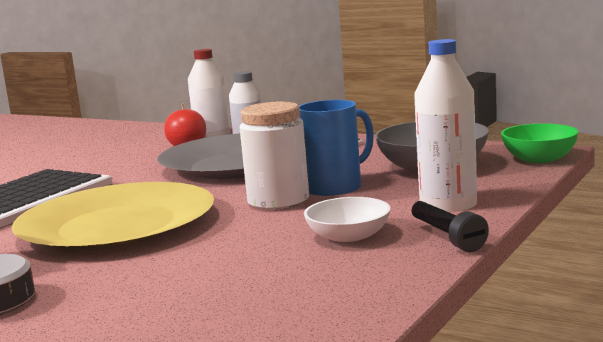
[request] Quick one: depth of the spot at pixel (565, 199), in meters? A rough figure will do.
[reply] 2.90 m
[request] Depth reading at the bolt at (459, 226), in meters? A rough figure will do.
[reply] 0.82 m
[request] What's the length of the vector from the bowl at (540, 147) to the bolt at (459, 226), in meters? A rough figure will do.
[reply] 0.32 m
